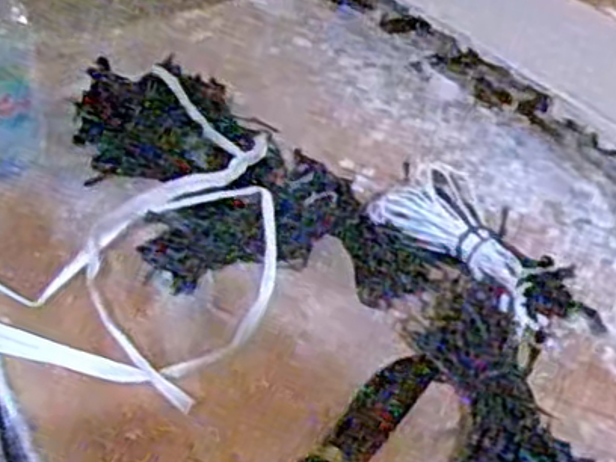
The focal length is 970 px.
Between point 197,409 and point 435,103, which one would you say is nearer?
point 197,409

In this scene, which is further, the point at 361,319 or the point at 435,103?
the point at 435,103

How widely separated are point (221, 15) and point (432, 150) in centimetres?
26.7

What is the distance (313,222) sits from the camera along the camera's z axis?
0.652 metres

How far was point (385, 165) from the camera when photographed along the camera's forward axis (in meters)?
0.758

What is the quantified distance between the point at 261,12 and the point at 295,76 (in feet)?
0.384

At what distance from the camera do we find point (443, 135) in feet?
2.594

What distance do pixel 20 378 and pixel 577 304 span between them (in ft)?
1.271

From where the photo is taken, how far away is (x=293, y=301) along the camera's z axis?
623 mm

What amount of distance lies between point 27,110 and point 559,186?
0.397m

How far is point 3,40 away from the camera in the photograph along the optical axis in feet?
2.178

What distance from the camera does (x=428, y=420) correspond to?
546 mm

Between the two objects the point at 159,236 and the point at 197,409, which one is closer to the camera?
the point at 197,409

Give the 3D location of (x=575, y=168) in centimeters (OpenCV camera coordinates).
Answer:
(20.1, -4.7, 75.5)

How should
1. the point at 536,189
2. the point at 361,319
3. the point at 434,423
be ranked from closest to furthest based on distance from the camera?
the point at 434,423 → the point at 361,319 → the point at 536,189

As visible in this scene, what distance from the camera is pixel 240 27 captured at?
0.892 m

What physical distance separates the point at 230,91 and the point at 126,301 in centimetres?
24.3

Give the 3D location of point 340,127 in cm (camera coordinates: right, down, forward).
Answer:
(2.5, -8.2, 78.1)

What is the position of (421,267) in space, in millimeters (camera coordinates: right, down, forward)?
(73, 24, 633)

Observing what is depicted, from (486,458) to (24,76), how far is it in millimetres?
415

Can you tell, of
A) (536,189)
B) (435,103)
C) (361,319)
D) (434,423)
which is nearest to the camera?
(434,423)

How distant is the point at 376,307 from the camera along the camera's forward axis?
0.617 metres

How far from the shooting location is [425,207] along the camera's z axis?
64.6cm
